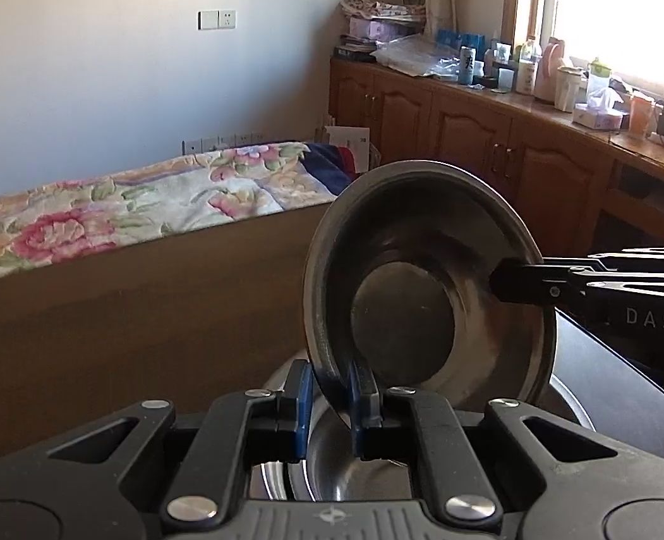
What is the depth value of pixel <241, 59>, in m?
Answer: Maybe 2.016 metres.
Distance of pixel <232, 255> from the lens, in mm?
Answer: Estimated at 448 millimetres.
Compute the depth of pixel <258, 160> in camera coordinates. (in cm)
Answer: Pixel <258, 160> sits about 141.2 centimetres away.
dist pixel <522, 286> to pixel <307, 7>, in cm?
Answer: 224.5 centimetres
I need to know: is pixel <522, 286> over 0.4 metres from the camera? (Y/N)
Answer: N
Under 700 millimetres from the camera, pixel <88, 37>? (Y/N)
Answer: N
